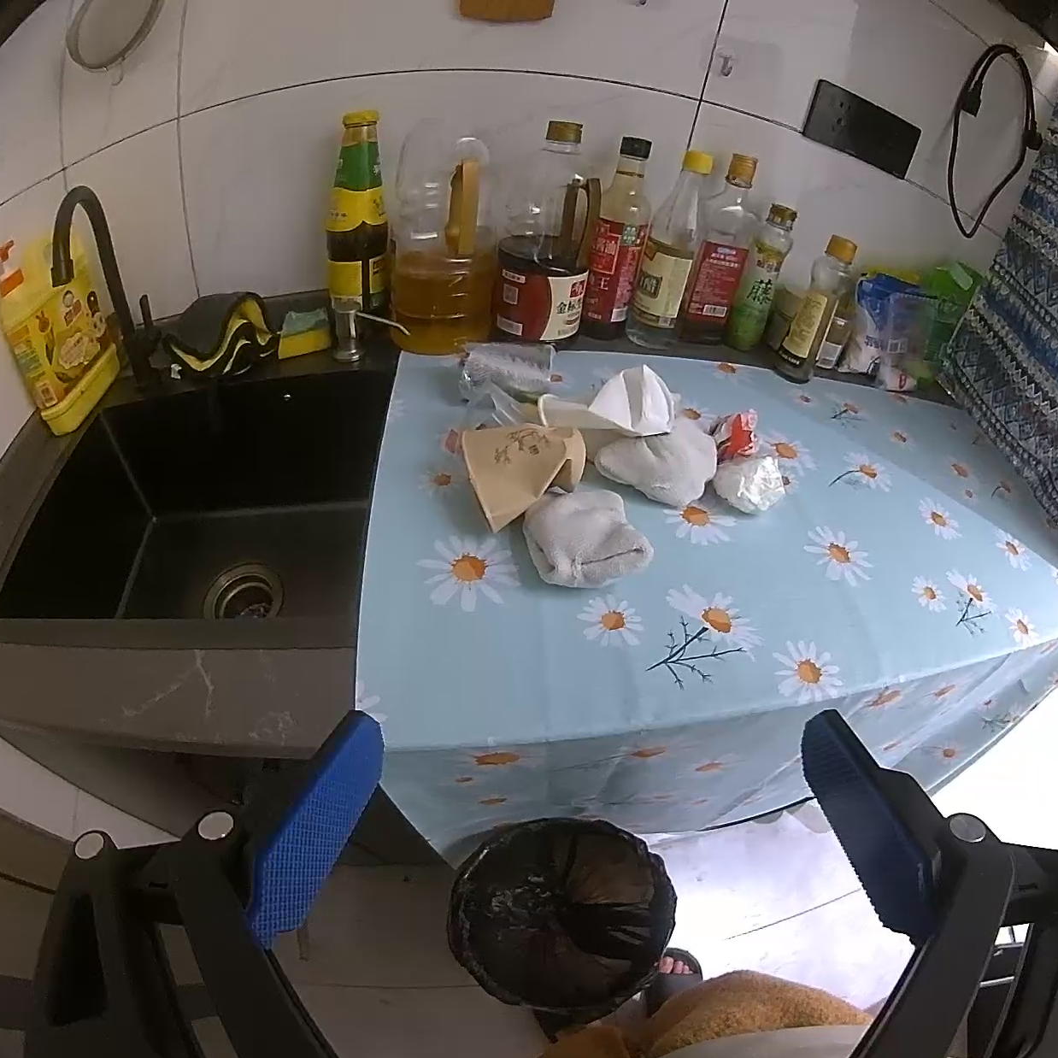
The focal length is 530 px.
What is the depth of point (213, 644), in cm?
28.0
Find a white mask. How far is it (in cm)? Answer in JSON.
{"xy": [635, 402], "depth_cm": 36.5}
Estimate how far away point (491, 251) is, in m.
0.467
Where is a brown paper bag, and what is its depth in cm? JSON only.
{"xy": [513, 467], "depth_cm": 35.2}
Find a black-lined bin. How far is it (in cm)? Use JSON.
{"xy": [560, 907], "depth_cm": 61.5}
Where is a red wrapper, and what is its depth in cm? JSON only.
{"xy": [736, 432], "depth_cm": 42.3}
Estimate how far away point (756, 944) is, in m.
0.923
